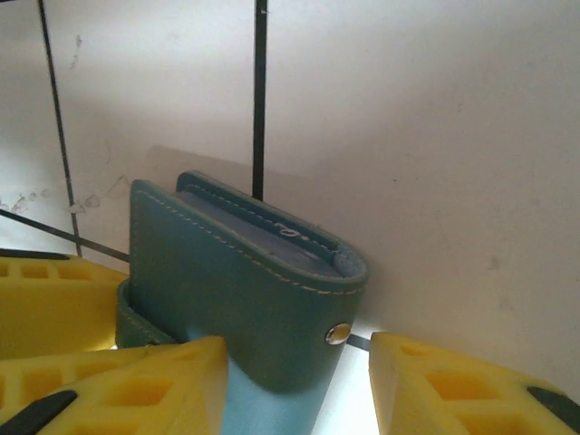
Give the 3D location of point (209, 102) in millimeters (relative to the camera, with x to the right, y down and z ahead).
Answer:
(-24, -36, 107)

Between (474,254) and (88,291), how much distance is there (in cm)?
12.2

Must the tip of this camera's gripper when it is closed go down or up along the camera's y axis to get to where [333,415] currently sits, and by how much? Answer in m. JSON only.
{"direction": "down", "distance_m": 0.029}

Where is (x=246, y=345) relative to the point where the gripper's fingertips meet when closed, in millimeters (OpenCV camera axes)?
(-14, -2, 1)

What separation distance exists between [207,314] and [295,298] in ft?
0.105

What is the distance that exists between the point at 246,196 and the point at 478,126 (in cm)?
6.3

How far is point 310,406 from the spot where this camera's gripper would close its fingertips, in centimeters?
1.8

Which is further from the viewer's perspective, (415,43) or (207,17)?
(207,17)

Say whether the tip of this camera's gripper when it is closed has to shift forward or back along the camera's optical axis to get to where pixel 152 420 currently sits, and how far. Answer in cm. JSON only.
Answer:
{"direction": "back", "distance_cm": 3.7}

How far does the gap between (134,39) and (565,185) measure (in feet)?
0.411

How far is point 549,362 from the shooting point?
3.12 inches

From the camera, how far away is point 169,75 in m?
0.112

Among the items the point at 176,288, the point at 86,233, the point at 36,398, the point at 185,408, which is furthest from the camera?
the point at 86,233

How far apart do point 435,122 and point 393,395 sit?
5.8cm

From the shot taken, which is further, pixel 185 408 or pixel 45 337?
pixel 45 337

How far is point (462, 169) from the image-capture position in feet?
0.256

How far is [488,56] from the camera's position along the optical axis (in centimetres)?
7.1

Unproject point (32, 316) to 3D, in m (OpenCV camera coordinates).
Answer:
(-0.085, 0.031, 0.117)

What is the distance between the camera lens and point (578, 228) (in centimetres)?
7.1

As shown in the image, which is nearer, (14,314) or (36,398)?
(36,398)

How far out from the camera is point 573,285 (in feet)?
0.241

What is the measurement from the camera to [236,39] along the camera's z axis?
0.097m

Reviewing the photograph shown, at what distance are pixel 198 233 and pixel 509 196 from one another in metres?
0.075

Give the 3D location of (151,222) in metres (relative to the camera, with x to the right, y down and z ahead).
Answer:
(-0.041, 0.000, 0.107)

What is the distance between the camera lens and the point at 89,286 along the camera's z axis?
0.407 feet

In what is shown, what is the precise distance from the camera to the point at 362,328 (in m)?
0.101

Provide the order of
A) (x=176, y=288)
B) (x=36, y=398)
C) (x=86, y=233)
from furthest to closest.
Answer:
(x=86, y=233), (x=176, y=288), (x=36, y=398)
